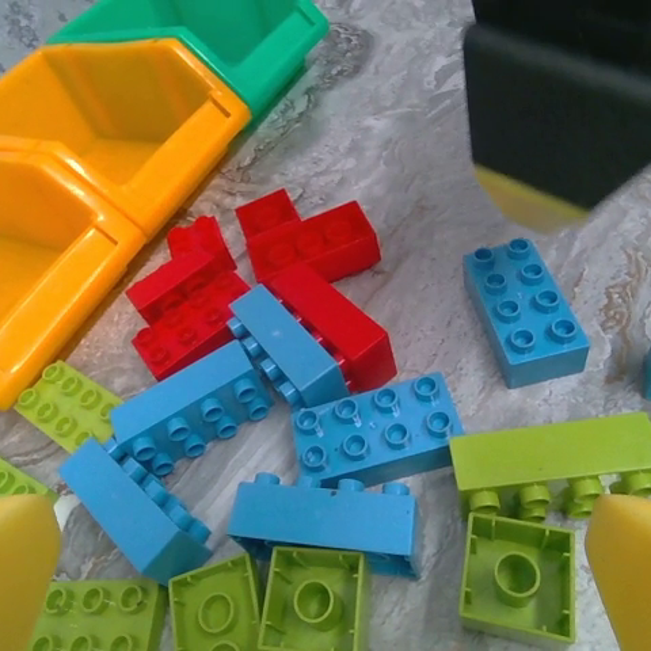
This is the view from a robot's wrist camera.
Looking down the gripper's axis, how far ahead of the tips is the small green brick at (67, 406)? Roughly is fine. Measured along the approach axis, the fingertips are short of the small green brick at (67, 406) by 0.14 m.
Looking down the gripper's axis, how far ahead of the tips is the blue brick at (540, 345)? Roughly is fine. Measured along the approach axis, the fingertips are short of the blue brick at (540, 345) by 0.12 m.
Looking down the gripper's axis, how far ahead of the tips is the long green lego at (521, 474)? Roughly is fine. Measured along the approach axis, the fingertips are short of the long green lego at (521, 474) by 0.06 m.
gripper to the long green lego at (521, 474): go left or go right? To grasp the long green lego at (521, 474), the jaws have to slide right.
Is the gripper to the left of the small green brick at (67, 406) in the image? No
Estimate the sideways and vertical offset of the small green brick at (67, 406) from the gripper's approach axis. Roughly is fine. Aligning the claw with the small green brick at (67, 406) in the end effector's frame takes 0.12 m to the left and 0.07 m down.
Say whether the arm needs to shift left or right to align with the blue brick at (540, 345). To line up with the blue brick at (540, 345), the gripper must shift right.
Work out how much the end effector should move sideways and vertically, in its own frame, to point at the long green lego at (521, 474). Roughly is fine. In the tool frame, pointing the fingers straight at the long green lego at (521, 474) calls for a shift of 0.06 m to the right and 0.04 m down.
